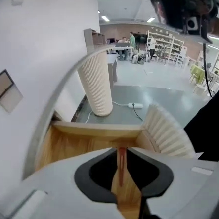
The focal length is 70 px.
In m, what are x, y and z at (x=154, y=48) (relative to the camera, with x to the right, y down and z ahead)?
(2.676, -4.006, 3.464)

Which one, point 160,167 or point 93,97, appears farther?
point 93,97

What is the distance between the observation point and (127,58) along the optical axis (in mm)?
3678

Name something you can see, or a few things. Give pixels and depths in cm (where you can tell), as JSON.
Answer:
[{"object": "open drawer", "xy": [75, 141]}, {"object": "thin red makeup stick", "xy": [120, 166]}, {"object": "ribbed white table leg", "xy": [95, 84], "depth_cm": 65.9}, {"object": "power strip", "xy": [133, 106], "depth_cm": 102.6}]

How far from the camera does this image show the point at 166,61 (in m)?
3.307

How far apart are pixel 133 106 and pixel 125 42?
352.6cm

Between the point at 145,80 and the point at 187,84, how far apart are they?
1.682 m

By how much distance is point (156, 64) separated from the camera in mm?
3118

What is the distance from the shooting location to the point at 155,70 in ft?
8.343

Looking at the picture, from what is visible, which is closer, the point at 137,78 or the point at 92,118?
the point at 92,118

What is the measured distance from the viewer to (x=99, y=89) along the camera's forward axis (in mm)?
705

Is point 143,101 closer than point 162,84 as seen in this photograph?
Yes

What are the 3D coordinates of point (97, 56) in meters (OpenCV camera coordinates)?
(-0.103, -0.393, 0.503)

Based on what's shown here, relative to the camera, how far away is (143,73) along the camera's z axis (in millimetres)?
2359

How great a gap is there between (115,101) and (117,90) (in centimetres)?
29.8

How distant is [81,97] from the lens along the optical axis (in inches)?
46.28

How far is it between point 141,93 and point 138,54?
11.432 ft

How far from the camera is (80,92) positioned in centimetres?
113.2
